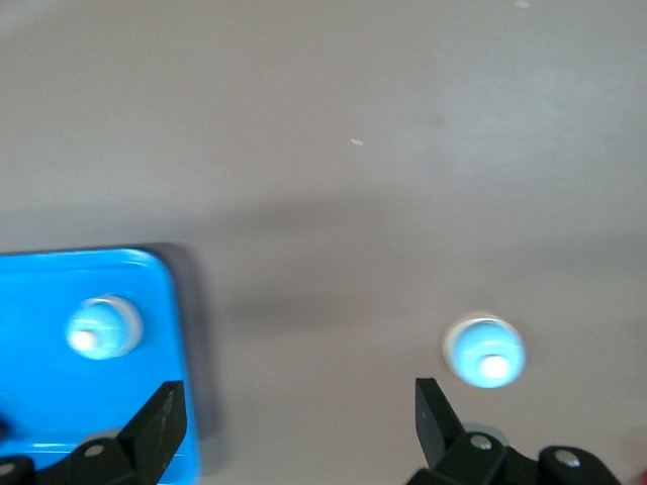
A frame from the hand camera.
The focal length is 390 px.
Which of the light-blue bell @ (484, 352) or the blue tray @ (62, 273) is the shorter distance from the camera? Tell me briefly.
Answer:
Going with the light-blue bell.
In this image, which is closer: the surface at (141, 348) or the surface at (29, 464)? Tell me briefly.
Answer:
The surface at (29, 464).
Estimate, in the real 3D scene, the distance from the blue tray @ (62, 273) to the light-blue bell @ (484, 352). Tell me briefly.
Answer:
Estimated: 16.6 in.
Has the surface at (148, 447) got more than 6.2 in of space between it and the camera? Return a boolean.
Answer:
false
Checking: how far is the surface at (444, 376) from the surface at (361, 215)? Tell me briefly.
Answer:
Around 6.9 in.
